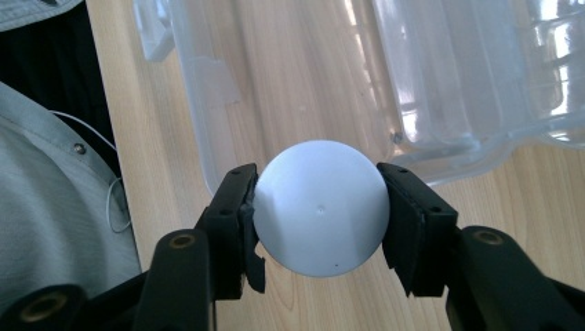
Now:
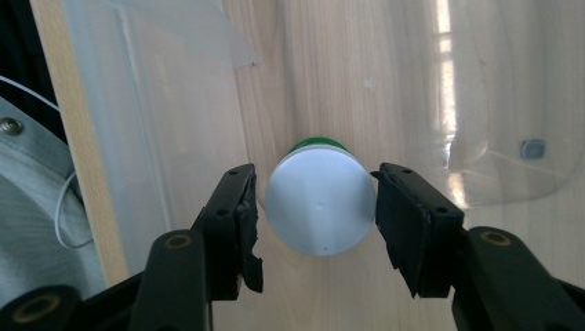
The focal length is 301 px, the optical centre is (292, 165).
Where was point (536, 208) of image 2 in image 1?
hidden
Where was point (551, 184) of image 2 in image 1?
[412, 157]
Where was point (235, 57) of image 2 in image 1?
[225, 98]
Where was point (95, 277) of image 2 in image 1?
[116, 272]
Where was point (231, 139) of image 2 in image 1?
[224, 146]
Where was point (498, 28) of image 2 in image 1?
[366, 76]
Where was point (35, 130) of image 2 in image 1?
[92, 152]
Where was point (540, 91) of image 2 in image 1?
[394, 107]
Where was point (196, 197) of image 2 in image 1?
[203, 184]
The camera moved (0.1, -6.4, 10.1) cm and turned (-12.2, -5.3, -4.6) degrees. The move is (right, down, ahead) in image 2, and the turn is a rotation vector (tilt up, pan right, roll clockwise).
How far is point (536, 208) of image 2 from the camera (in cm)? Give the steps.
Match in image 1: hidden, so can't triangulate
Depth by eye ≈ 16.0 cm
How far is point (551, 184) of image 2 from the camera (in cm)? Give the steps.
Match in image 1: (412, 157)
Lens distortion: small
Without the rotation = (412, 157) rotated by (12.2, 5.3, 4.6) degrees = (452, 101)
Shift in x = 452 − 551 = -99 px
Pixels from centre = 452 − 292 = 160 px
Depth = (focal length × move right − pixels from centre × move ahead) / shift = (301 × 0.1 − 160 × 10.1) / (-99) = (30.1 − 1616) / (-99) = -1585.9 / (-99) = 16.0 cm
